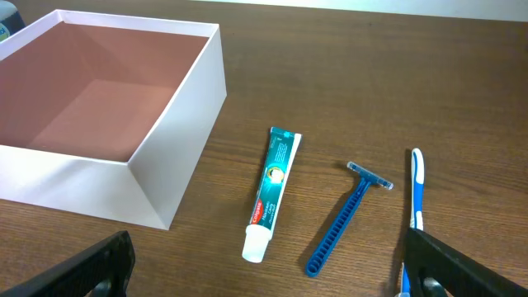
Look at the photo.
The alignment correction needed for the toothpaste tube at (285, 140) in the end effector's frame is 0.9 in right and 1.6 in down.
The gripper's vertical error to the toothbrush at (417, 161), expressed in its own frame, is 2.1 in down.
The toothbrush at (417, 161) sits 9.2 in from the gripper's fingertips.
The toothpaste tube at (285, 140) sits 7.6 in from the gripper's fingertips.
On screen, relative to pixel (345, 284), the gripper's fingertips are higher.
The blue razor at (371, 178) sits 7.5 in from the gripper's fingertips.
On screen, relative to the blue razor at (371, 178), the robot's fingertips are lower.
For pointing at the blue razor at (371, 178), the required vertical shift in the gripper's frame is down.
